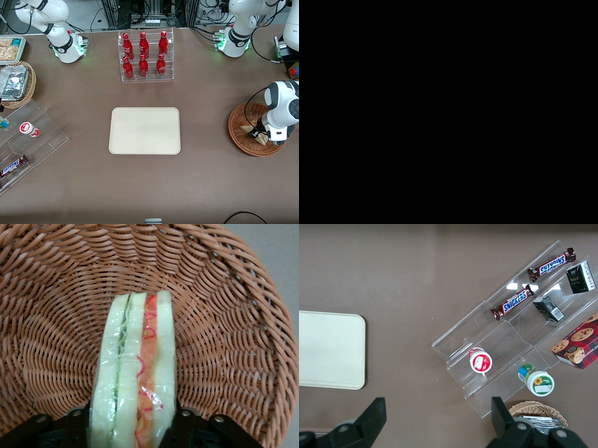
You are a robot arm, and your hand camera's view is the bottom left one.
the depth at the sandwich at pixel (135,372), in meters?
0.109 meters.
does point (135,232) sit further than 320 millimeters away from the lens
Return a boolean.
False
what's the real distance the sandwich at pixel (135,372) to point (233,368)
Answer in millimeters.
Approximately 111 millimeters.
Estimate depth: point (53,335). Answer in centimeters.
It's roughly 18.2 centimeters from the lens.
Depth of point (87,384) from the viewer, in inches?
I'd estimate 7.5 inches.
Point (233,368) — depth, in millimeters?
I'd say 175 millimeters.
